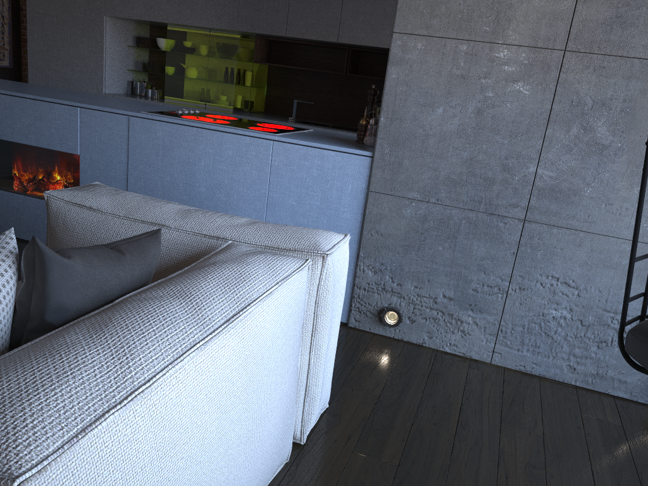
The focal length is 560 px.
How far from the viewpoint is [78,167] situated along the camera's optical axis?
3.03 m

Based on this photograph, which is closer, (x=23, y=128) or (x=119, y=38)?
(x=23, y=128)

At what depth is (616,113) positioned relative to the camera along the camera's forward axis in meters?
2.12

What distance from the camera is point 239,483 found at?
3.93 feet

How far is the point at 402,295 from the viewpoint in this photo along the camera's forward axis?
257cm

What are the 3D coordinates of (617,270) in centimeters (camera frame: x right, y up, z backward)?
(118, -10, -225)

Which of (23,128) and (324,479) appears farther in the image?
(23,128)

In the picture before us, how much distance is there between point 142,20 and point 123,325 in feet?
16.6

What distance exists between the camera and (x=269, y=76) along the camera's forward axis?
5689mm

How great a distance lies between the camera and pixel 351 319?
8.81ft

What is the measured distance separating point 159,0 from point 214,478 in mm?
5026

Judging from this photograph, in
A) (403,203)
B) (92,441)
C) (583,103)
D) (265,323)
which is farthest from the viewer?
(403,203)

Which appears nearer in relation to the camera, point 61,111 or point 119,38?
point 61,111

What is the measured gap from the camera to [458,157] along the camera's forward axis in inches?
92.5

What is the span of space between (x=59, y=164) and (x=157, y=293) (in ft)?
7.36

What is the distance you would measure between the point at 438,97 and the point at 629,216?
88 cm

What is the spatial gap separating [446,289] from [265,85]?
384 centimetres

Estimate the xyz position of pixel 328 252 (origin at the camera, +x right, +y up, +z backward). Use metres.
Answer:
(0.01, -0.02, -1.63)

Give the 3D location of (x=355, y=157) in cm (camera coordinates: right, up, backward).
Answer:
(14, 40, -250)

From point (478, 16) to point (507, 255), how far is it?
976 mm

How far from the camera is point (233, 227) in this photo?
1.75 metres

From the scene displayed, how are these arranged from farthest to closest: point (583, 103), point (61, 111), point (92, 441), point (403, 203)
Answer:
point (61, 111)
point (403, 203)
point (583, 103)
point (92, 441)

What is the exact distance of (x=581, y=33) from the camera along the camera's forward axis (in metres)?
2.10
